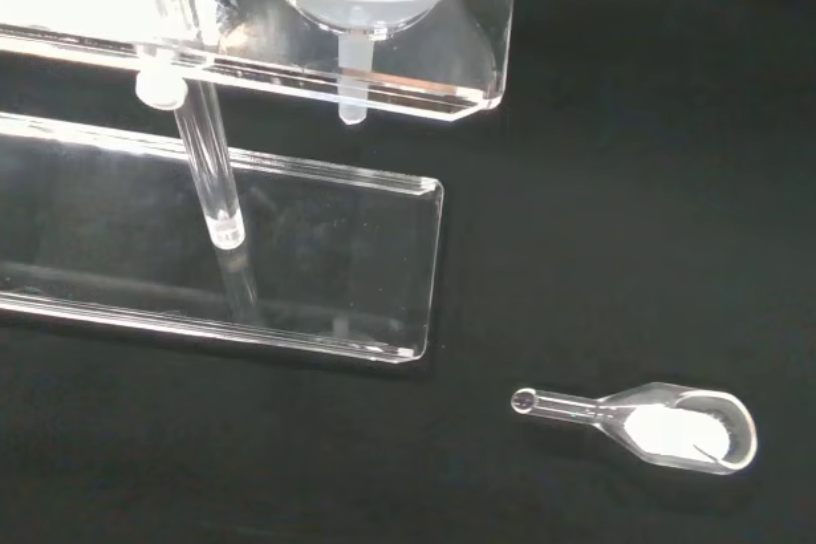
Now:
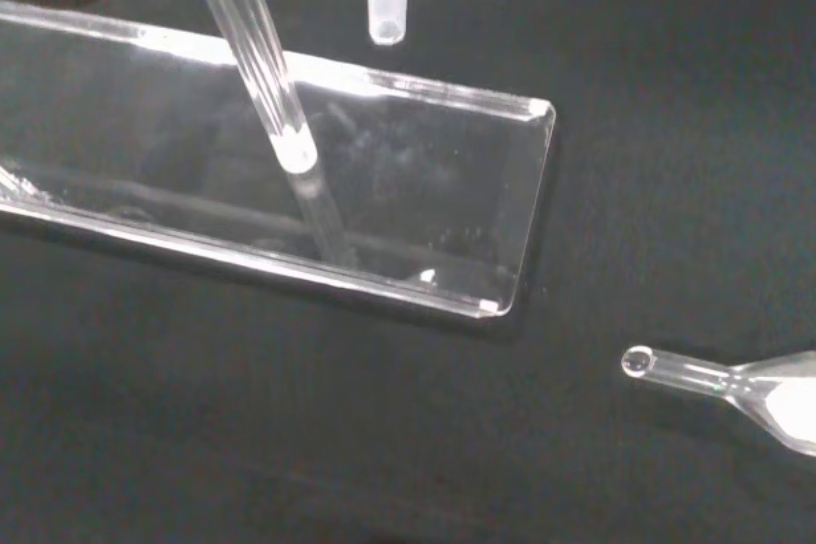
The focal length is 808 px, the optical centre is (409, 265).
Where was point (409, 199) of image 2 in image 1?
[326, 269]
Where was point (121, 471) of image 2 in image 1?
[79, 531]
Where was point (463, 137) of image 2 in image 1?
[370, 214]
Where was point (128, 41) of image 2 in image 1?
[55, 138]
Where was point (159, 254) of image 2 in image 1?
[100, 328]
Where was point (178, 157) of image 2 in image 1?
[112, 238]
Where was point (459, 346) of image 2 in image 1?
[378, 395]
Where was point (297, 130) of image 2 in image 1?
[232, 214]
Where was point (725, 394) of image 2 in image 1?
[593, 422]
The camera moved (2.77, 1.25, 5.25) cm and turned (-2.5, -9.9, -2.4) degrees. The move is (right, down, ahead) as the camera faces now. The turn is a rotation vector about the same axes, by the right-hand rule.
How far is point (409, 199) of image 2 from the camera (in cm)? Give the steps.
Match in image 1: (326, 269)
Lens distortion: small
Without the rotation = (326, 269) rotated by (2.5, 9.9, 2.4) degrees = (467, 233)
Disparity in x = 467 − 409 = 58 px
Pixels from centre = 467 − 409 = 58 px
Depth = (focal length × move right − pixels from centre × move ahead) ÷ disparity = (808 × 2.77 − 58 × 5.25) ÷ 58 = (2238.16 − 304.5) ÷ 58 = 1933.66 ÷ 58 = 33.3 cm
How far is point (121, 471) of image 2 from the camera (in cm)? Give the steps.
Match in image 1: (79, 531)
Lens distortion: small
Without the rotation = (79, 531) rotated by (2.5, 9.9, 2.4) degrees = (226, 469)
Disparity in x = 226 − 121 = 105 px
Pixels from centre = 226 − 409 = -183 px
Depth = (focal length × move right − pixels from centre × move ahead) ÷ disparity = (808 × 2.77 − (-183) × 5.25) ÷ 105 = (2238.16 − (-960.75)) ÷ 105 = 3198.91 ÷ 105 = 30.5 cm
